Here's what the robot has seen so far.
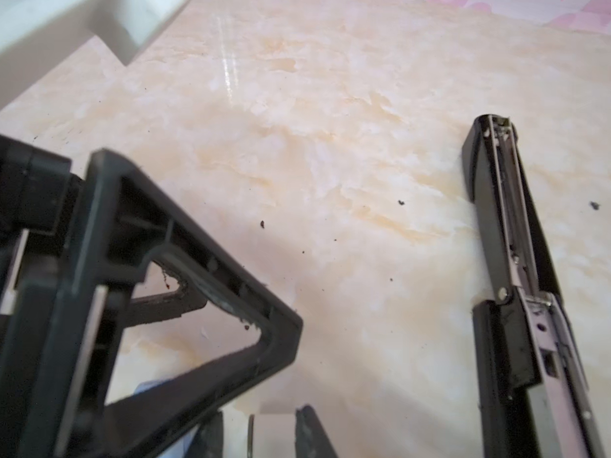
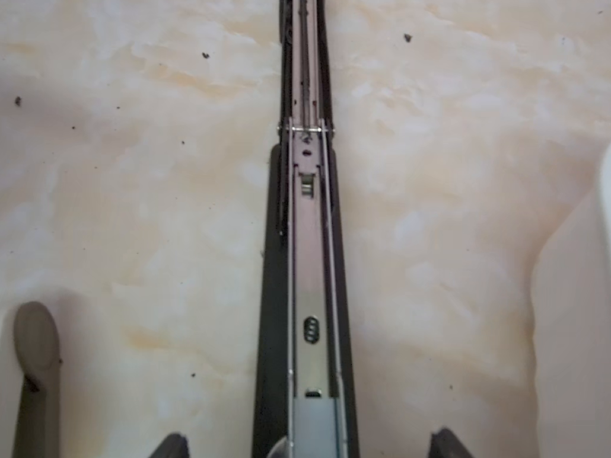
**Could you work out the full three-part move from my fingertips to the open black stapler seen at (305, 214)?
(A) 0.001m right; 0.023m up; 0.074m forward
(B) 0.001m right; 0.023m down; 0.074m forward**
A

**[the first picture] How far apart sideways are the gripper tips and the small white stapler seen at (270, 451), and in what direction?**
0.006m right.

